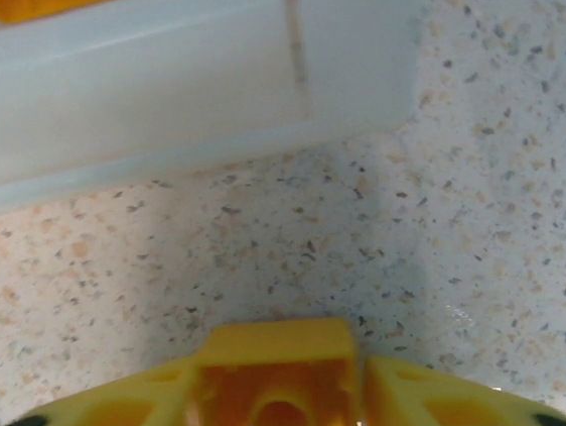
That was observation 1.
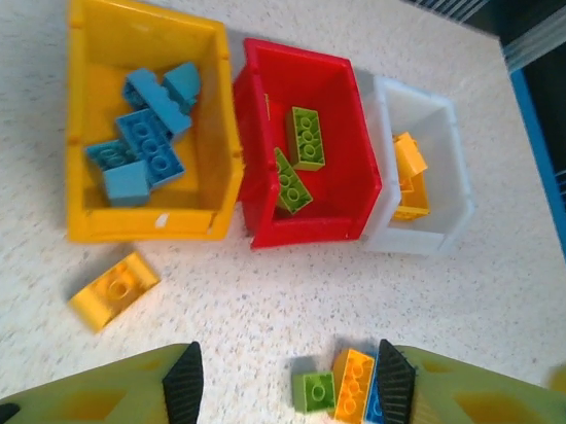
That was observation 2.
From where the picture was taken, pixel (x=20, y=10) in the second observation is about 34.2 centimetres away.
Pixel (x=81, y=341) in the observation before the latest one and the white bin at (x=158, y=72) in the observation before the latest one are 8.1 centimetres apart.
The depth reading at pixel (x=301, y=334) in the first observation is 8.4 centimetres.
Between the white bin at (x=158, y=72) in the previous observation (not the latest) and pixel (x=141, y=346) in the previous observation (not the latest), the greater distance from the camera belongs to pixel (x=141, y=346) in the previous observation (not the latest).
